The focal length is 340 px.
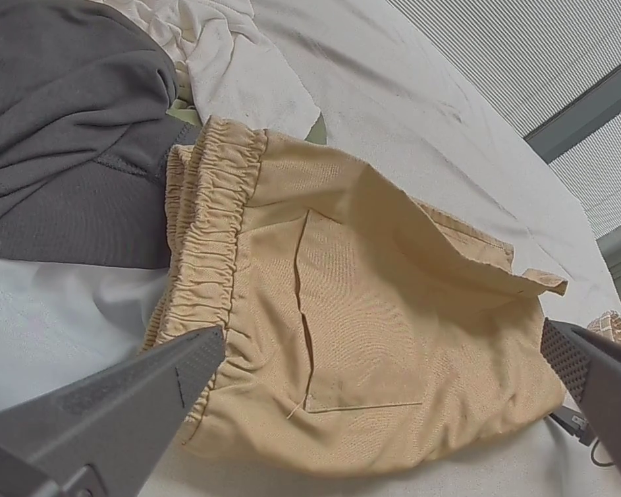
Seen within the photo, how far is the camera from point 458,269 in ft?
0.955

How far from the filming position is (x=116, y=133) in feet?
0.563

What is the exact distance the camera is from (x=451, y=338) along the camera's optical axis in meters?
0.294

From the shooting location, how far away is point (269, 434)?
6.25 inches

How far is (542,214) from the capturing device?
0.719 metres

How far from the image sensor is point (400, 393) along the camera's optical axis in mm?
227

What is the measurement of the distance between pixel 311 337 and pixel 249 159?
0.099 meters

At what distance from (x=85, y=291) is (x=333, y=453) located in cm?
14.3

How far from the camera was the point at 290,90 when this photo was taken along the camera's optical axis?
288 millimetres

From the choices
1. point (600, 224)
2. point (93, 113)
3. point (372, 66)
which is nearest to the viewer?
point (93, 113)

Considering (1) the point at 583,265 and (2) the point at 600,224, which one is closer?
(1) the point at 583,265

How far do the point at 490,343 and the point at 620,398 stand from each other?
0.288 meters

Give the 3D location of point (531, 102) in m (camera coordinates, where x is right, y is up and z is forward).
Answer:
(0.902, 0.567, 1.114)

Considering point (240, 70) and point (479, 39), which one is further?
point (479, 39)

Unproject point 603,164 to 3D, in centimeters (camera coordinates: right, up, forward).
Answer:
(130.4, 30.9, 114.2)

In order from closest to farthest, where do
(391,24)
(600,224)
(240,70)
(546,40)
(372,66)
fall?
1. (240,70)
2. (372,66)
3. (391,24)
4. (546,40)
5. (600,224)

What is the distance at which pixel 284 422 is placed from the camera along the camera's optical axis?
164 mm

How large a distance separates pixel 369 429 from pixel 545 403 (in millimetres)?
226

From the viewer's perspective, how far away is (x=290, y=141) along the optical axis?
183mm

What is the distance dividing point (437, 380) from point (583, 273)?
752 mm

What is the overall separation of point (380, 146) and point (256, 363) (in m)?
0.314

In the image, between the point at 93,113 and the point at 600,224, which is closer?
the point at 93,113

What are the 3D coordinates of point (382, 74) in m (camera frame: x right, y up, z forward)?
(0.109, 0.272, 0.480)
